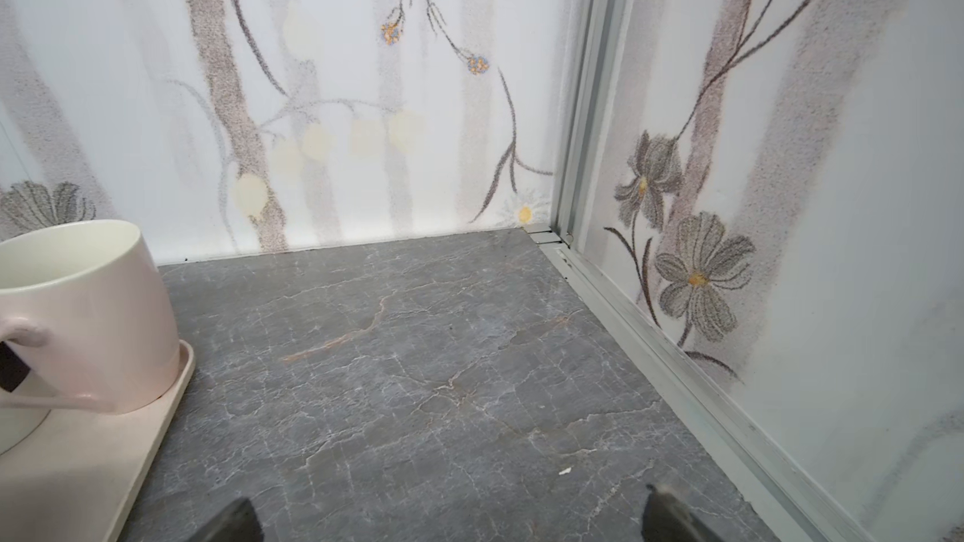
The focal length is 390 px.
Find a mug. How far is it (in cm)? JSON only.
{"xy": [67, 290], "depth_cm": 20.1}
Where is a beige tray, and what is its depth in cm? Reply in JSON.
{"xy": [2, 535], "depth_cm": 19.9}
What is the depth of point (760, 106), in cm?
27.6
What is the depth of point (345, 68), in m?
0.410
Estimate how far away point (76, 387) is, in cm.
22.9
